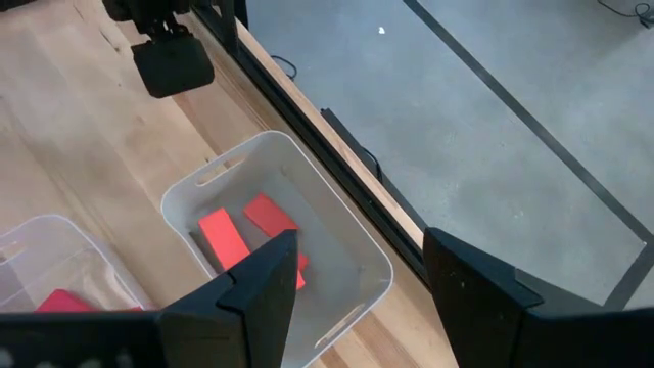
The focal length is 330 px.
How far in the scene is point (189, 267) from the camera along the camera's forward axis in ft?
1.149

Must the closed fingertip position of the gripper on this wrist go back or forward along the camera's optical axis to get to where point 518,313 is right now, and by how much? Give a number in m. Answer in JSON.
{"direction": "back", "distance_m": 0.050}

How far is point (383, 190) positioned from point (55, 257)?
1.182ft

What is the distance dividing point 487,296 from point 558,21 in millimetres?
2526

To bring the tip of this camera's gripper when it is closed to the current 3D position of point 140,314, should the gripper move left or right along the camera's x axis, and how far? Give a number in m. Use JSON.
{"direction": "left", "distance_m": 0.032}

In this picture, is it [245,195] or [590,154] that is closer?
[245,195]

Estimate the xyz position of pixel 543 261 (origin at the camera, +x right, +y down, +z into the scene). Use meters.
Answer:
(0.894, 0.325, 1.399)

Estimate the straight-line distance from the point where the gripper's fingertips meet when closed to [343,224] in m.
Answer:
0.234

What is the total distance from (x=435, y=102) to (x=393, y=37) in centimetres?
42.1

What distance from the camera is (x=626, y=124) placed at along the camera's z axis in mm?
1782

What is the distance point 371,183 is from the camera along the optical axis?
411 millimetres

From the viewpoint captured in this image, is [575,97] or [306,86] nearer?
[306,86]

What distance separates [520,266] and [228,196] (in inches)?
54.35

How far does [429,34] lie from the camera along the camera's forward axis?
5.758 ft

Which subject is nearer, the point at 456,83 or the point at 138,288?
the point at 138,288

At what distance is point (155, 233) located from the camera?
1.168 ft

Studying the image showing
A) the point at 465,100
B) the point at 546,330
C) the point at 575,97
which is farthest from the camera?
the point at 575,97

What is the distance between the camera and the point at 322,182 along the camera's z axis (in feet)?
1.075

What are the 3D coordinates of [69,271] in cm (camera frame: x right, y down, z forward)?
(-26.4, 8.6, 32.7)

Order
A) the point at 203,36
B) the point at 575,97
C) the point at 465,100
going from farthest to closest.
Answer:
the point at 575,97 → the point at 465,100 → the point at 203,36

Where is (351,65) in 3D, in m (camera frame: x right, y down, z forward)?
(0.086, -0.573, 1.591)

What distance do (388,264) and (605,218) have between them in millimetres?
1743

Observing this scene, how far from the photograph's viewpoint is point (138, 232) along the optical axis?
1.157 ft

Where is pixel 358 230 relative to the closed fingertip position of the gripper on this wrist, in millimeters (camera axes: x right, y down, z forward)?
(14, 26, 213)

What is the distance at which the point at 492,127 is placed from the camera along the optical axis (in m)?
1.606

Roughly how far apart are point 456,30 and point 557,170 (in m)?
0.904

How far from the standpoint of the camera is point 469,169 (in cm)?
149.7
